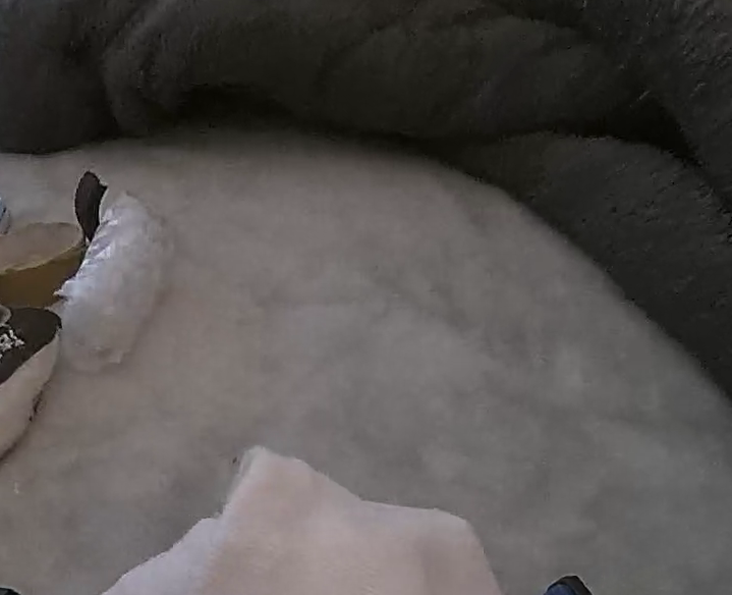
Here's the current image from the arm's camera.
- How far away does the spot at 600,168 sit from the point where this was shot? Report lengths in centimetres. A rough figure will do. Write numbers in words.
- Twenty-nine centimetres
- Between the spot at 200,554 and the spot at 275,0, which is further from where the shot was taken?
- The spot at 275,0
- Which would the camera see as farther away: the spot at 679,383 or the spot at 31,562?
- The spot at 679,383
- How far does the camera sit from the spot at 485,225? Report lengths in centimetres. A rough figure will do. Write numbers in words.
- Thirty-two centimetres
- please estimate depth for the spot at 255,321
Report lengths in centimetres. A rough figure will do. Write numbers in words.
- Twenty-three centimetres
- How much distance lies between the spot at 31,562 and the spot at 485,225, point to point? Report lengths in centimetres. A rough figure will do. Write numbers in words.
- Twenty-six centimetres
